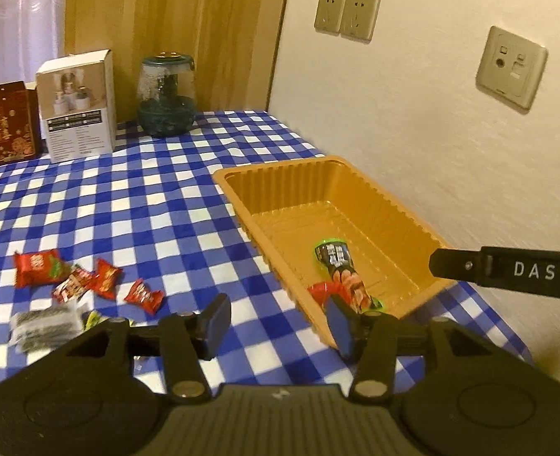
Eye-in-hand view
<question>Give me the depth of the spot at pixel (146, 294). In inches, please. Leave out the unit.</question>
<answer>11.2</answer>
<question>Give me the depth of the spot at pixel (60, 336). In inches, please. Leave out the unit.</question>
<answer>9.1</answer>
<question>Give me the depth of the spot at pixel (410, 144). In inches, please. Leave out the unit.</question>
<answer>17.4</answer>
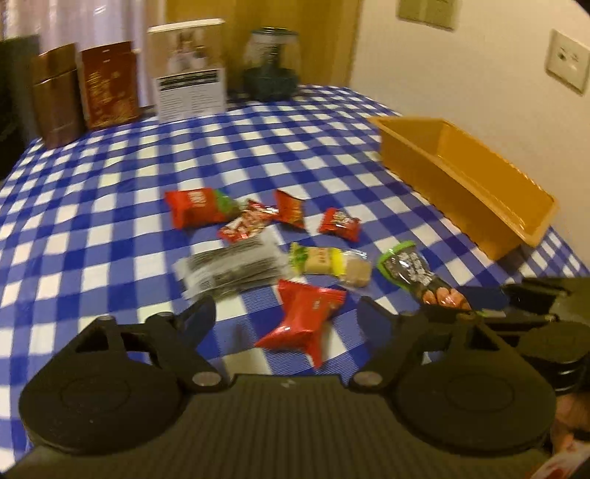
<question>Give me the depth of the spot at pixel (117, 252). In inches, please. Leave out the unit.</question>
<answer>8.9</answer>
<question>Give me the depth of the spot at pixel (314, 249). In inches, please. Leave out the unit.</question>
<answer>9.3</answer>
<question>Give me the depth of the spot at pixel (448, 360). In inches, please. Leave out the unit.</question>
<answer>2.4</answer>
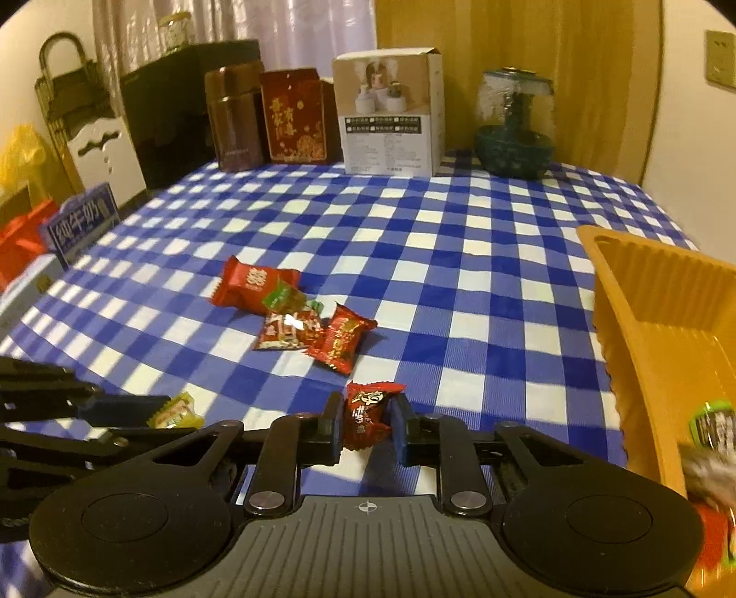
<question>Give me the depth of the spot at pixel (520, 236). In inches, please. Leave out the unit.</question>
<answer>13.0</answer>
<question>Give me the depth of the spot at pixel (650, 397). In inches, please. Leave out the unit.</question>
<answer>4.2</answer>
<question>Give me the depth of the spot at pixel (231, 479). In inches, please. Leave out the unit.</question>
<answer>2.8</answer>
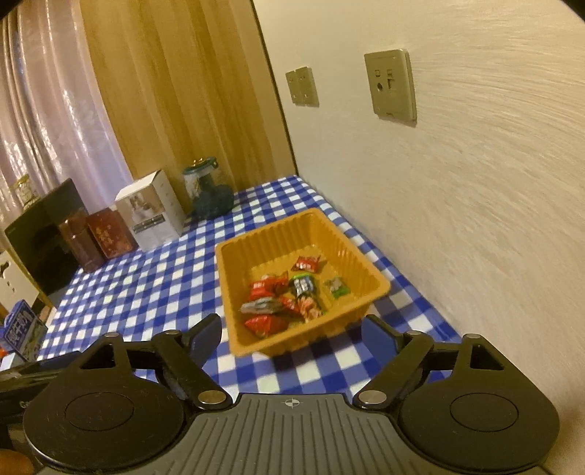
<question>Give me the depth of the spot at pixel (383, 411). In inches, please. Leave out the unit.</question>
<answer>2.1</answer>
<question>Give me the depth of the spot at pixel (463, 295). In inches, please. Leave out the unit.</question>
<answer>11.3</answer>
<question>Give me the depth of the spot at pixel (207, 281). In inches, please. Leave out the unit.</question>
<answer>21.5</answer>
